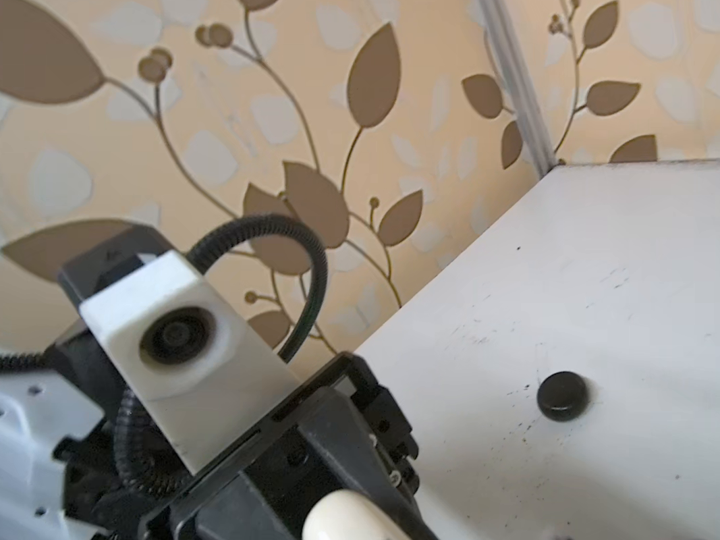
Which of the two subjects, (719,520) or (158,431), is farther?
(719,520)

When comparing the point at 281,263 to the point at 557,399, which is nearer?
the point at 557,399

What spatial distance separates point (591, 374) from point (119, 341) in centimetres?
39.4

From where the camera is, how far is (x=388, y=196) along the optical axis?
77.3cm

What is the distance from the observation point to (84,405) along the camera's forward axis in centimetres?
30.4

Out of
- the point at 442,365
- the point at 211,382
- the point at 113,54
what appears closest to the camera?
the point at 211,382

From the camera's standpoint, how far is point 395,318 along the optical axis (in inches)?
27.73

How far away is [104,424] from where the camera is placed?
300mm

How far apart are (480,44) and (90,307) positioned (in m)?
0.816

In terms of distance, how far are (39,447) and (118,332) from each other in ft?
0.601

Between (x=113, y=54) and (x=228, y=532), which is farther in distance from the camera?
(x=113, y=54)

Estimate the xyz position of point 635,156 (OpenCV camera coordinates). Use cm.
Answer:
(46.8, -18.4, 70.5)

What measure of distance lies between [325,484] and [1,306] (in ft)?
1.805

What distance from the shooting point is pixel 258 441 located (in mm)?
191

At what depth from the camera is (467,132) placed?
820mm

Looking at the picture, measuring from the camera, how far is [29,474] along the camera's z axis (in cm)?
28.7

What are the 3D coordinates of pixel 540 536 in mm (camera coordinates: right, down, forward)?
(136, 191, 313)

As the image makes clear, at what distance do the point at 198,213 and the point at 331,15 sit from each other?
12.67 inches

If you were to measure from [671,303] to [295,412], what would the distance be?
1.336 ft

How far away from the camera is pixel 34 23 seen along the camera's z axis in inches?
23.11

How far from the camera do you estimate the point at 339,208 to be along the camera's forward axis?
743mm

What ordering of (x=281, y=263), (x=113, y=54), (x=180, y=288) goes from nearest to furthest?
1. (x=180, y=288)
2. (x=113, y=54)
3. (x=281, y=263)

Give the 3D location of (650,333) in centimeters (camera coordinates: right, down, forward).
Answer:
(28.7, 5.8, 39.7)
